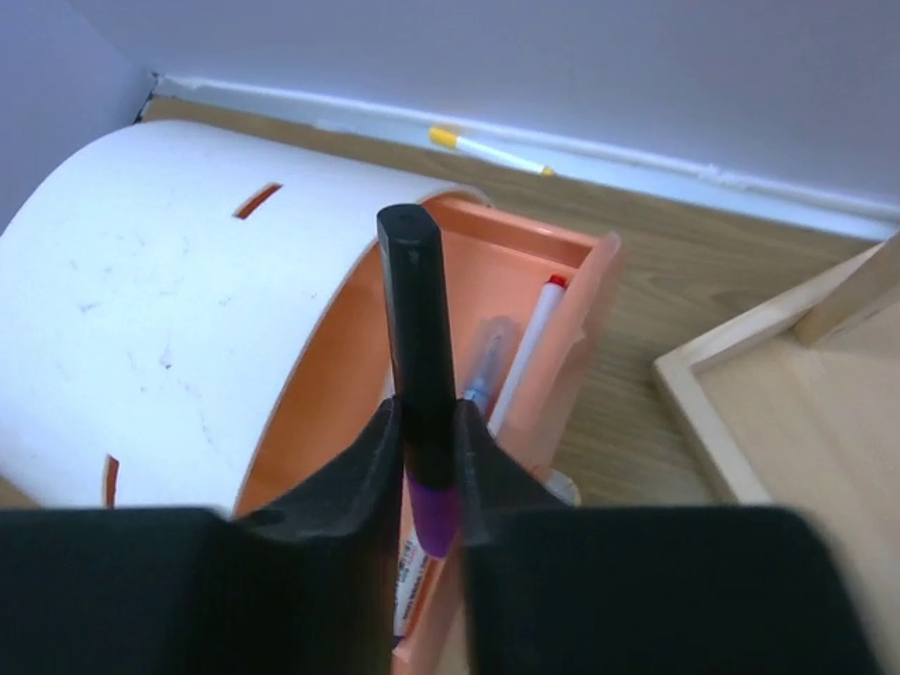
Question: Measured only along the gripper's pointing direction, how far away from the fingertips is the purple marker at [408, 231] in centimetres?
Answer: 1.4

